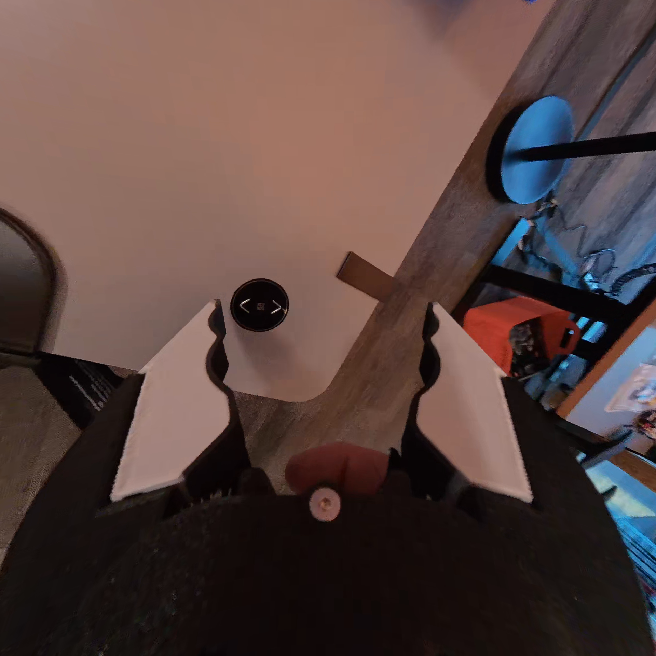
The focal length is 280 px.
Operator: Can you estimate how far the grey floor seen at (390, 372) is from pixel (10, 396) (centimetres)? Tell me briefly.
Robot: Straight line: 146.9 cm.
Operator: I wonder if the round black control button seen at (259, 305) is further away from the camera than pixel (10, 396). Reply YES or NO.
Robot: NO.
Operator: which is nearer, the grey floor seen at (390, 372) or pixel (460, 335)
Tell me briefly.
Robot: Closer: pixel (460, 335)
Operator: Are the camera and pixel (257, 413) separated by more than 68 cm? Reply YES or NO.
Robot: YES.
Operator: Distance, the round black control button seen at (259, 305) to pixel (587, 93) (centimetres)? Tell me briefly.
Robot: ~178.4 cm
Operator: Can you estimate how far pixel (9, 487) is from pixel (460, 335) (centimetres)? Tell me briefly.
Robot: roughly 163.6 cm
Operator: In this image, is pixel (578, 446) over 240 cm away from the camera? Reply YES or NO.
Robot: NO.
